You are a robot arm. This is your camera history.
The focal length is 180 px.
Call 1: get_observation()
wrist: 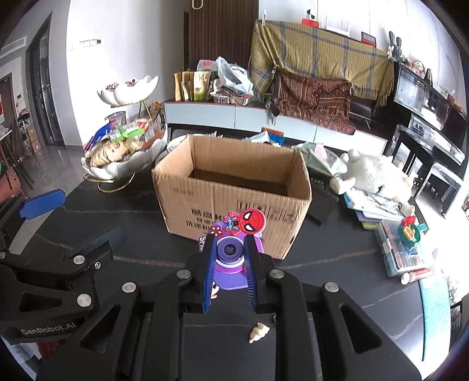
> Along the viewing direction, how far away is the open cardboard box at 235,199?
Somewhere near 24.0 centimetres.
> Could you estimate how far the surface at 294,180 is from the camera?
That's 31.3 centimetres.
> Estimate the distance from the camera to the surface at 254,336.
Roughly 19.5 centimetres.
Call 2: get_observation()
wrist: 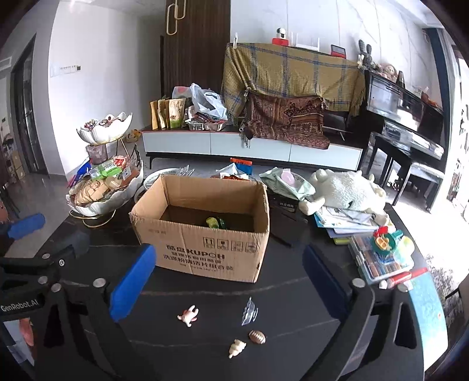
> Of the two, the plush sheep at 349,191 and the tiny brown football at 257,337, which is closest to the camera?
Going with the tiny brown football.
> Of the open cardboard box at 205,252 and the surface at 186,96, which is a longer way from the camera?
That would be the surface at 186,96.
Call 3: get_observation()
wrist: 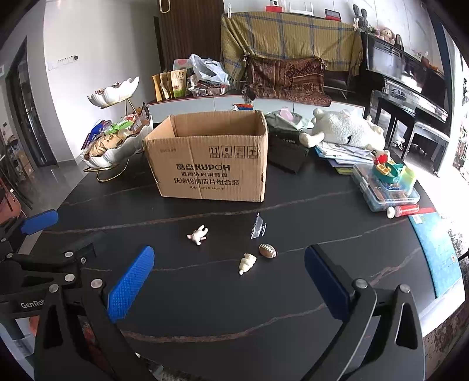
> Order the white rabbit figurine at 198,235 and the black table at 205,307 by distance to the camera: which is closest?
the black table
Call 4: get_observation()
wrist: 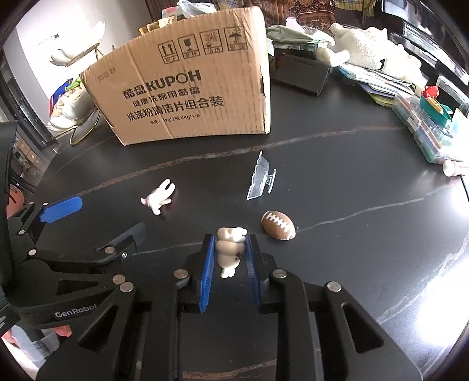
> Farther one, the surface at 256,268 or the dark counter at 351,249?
The dark counter at 351,249 is the farther one.
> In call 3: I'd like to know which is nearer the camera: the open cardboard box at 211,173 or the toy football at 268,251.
The toy football is nearer.
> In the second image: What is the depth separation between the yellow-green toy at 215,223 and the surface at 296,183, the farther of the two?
9.0 centimetres more distance.
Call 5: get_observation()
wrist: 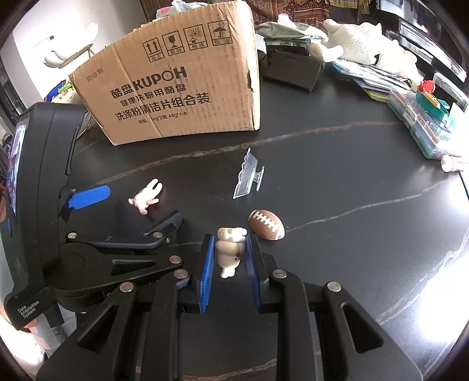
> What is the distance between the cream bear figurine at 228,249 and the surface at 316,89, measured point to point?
approx 29.2 centimetres
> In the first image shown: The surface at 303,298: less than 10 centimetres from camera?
Yes.
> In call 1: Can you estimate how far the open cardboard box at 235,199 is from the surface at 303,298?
About 18.7 centimetres.
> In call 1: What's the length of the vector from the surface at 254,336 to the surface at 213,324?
My estimate is 6.6 centimetres.
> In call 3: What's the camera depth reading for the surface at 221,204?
I'd say 38.5 centimetres.
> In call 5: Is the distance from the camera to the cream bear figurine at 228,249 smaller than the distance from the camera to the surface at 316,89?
Yes.
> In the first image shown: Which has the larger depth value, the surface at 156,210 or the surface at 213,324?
The surface at 156,210 is more distant.
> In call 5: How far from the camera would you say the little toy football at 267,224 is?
The little toy football at 267,224 sits about 12.9 centimetres away.
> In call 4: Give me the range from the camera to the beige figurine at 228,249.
Roughly 11.1 centimetres.
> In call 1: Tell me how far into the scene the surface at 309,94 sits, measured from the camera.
I'd say 123.5 centimetres.
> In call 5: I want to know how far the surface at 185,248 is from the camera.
That's 15.0 centimetres.
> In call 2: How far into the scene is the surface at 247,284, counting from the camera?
Somewhere near 33.2 centimetres.
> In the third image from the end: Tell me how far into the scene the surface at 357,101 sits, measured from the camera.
Estimated at 118.0 centimetres.
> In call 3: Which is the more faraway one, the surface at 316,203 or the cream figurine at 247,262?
the surface at 316,203
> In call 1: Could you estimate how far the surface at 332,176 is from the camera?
37.8 centimetres or so.
